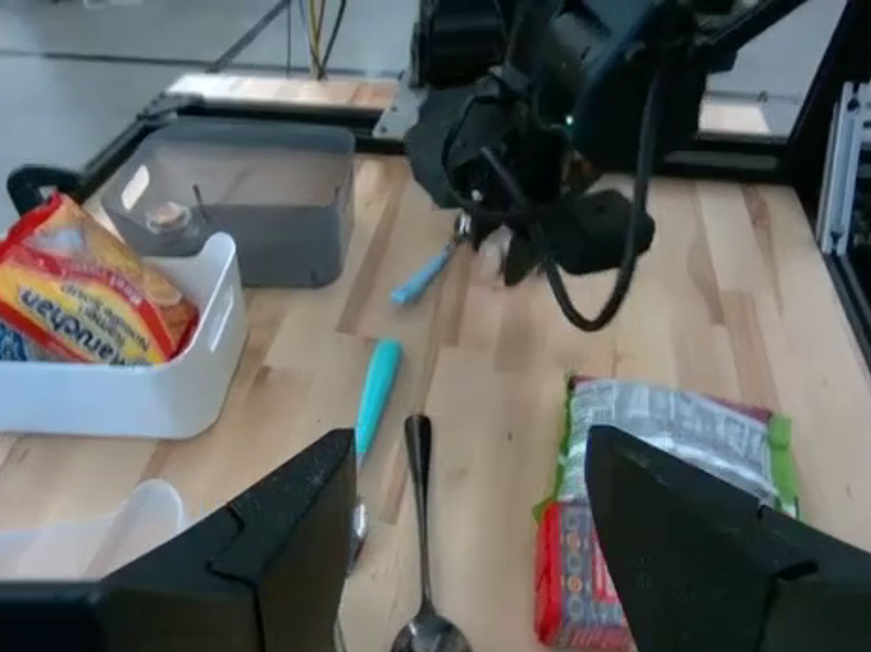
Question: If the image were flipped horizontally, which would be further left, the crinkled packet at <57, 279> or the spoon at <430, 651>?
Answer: The spoon

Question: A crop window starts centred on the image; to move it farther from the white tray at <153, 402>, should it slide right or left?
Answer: Right

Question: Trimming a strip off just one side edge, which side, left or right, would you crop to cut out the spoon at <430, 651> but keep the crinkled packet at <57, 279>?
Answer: Right

